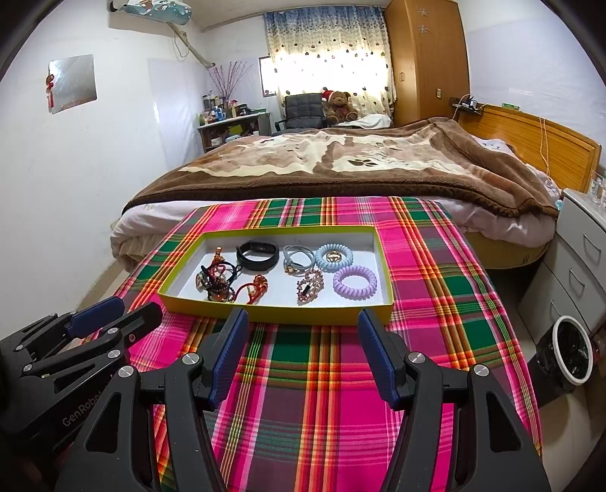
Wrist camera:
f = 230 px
Query: Which has the lower depth value, the brown blanket at pixel (341, 159) or the spot at (122, 138)?
Result: The brown blanket at pixel (341, 159) and the spot at (122, 138) differ in depth, and the closer of them is the brown blanket at pixel (341, 159).
Query: Which has the lower depth value, the yellow-rimmed tray at pixel (273, 315) or the rhinestone clip at pixel (310, 286)?
Result: The yellow-rimmed tray at pixel (273, 315) and the rhinestone clip at pixel (310, 286) differ in depth, and the closer of them is the yellow-rimmed tray.
Query: Which has the lower depth value, the plaid cloth at pixel (322, 379) or the red clip at pixel (256, 288)?
Result: The plaid cloth at pixel (322, 379) and the red clip at pixel (256, 288) differ in depth, and the closer of them is the plaid cloth.
Query: Which has the lower depth value, the spot at (164, 161) or the spot at (304, 71)?
Result: The spot at (164, 161) and the spot at (304, 71) differ in depth, and the closer of them is the spot at (164, 161).
Query: Which has the lower depth value, the spot at (172, 144) or the spot at (146, 379)?
Result: The spot at (172, 144) and the spot at (146, 379) differ in depth, and the closer of them is the spot at (146, 379).
Query: Which has the lower depth value, the spot at (436, 125) or the spot at (285, 118)?
Result: The spot at (436, 125) and the spot at (285, 118) differ in depth, and the closer of them is the spot at (436, 125).
Query: need distance the yellow-rimmed tray at pixel (273, 315) to the brown blanket at pixel (341, 159)
(in cm) Roughly is fine.
Result: The yellow-rimmed tray at pixel (273, 315) and the brown blanket at pixel (341, 159) sit about 91cm from each other.
